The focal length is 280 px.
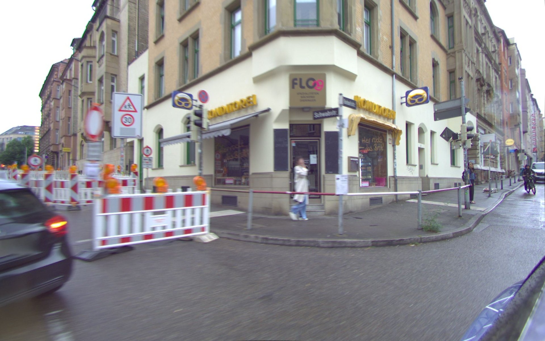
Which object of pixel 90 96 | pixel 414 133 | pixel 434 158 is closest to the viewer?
pixel 414 133

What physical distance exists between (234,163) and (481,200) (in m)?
10.8

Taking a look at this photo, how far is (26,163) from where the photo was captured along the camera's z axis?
10.4 m

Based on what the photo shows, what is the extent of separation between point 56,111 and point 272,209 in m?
50.2

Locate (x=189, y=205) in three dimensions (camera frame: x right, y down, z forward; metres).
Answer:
(-1.67, 0.76, 5.89)

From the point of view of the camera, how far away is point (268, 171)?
9.06 metres

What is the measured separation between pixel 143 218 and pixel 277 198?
414 cm

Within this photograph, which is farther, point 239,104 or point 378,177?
point 378,177

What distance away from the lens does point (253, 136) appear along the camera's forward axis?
31.7 feet

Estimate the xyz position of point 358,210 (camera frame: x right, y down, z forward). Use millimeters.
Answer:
(2943, 1358, 9253)

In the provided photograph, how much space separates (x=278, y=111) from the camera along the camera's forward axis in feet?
28.9

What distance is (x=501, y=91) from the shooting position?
32506 millimetres

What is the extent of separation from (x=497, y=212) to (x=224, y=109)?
10.1 m

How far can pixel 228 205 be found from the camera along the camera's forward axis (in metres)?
10.5

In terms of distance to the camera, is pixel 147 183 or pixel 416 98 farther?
pixel 147 183

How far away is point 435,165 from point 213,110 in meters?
12.0

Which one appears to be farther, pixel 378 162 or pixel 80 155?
pixel 80 155

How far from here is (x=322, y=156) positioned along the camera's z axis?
9.29 metres

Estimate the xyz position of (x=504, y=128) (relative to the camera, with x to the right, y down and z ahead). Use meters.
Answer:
(29.45, -4.70, 35.17)

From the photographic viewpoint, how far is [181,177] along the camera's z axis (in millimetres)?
13253

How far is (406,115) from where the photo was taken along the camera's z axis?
12510mm

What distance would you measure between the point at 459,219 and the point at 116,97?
1381cm

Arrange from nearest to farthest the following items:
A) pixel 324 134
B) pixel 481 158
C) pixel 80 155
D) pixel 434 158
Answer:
pixel 324 134, pixel 434 158, pixel 481 158, pixel 80 155
